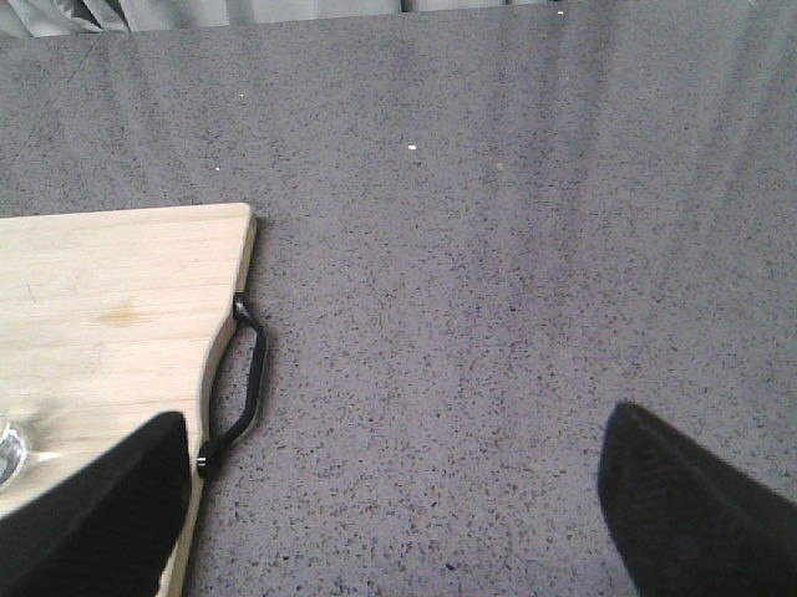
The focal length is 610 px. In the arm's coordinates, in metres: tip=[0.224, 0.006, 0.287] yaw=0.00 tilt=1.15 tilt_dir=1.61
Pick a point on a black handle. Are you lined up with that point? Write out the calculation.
Black handle: at (214, 447)
Where the gripper would land if lowered straight down: below the image
Gap right in the image ~ -0.106 m
Gap up in the image ~ 0.098 m
Image right, in the arm's axes = (cos(yaw), sin(yaw)) = (cos(0.00), sin(0.00)) = (1.000, 0.000)
Image up, in the arm's axes = (-sin(yaw), cos(yaw)) = (0.000, 1.000)
Move = gap right * image right + gap up * image up = -0.106 * (1.000, 0.000) + 0.098 * (0.000, 1.000) = (-0.106, 0.098) m
Goal = tip + move = (0.224, 0.006) + (-0.106, 0.098) = (0.118, 0.104) m
Length of the move = sqrt((-0.106)**2 + 0.098**2) = 0.144 m
Lined up (within 0.02 m)? 0.144 >= 0.02, so no
